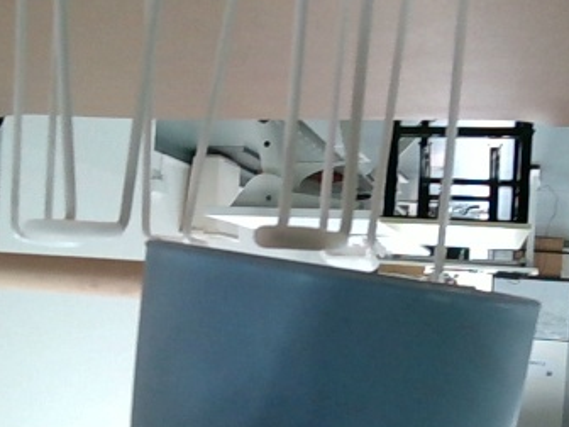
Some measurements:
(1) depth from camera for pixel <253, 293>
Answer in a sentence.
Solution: The depth is 94 mm.
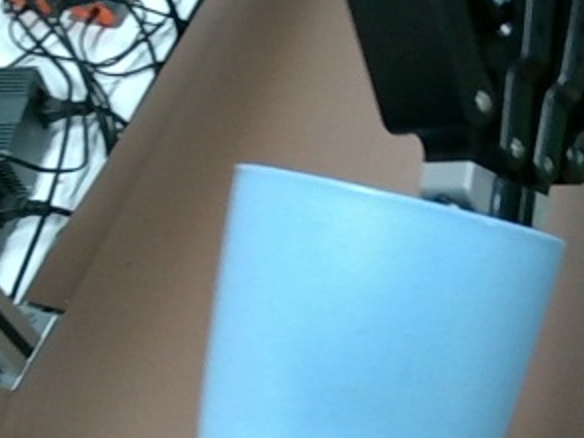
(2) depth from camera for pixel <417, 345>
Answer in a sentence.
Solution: The depth is 192 mm.
